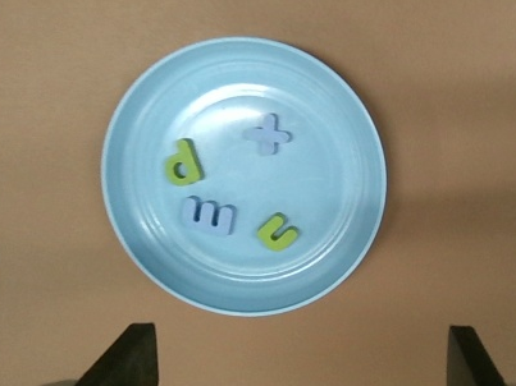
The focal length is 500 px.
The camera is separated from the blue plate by 36 centimetres.
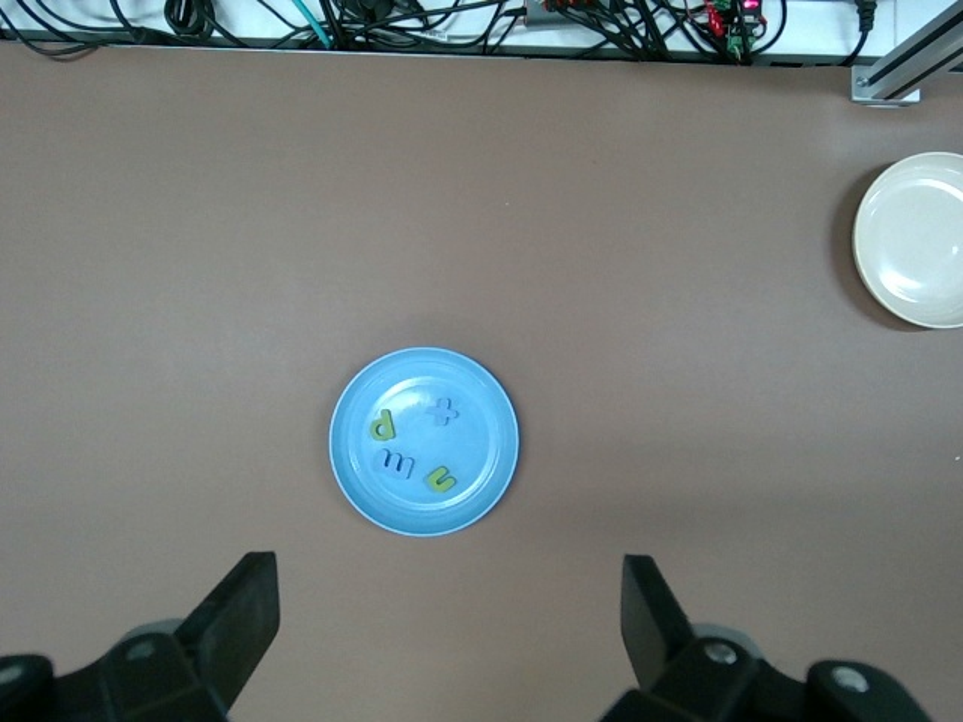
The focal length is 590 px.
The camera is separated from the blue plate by 63 centimetres.
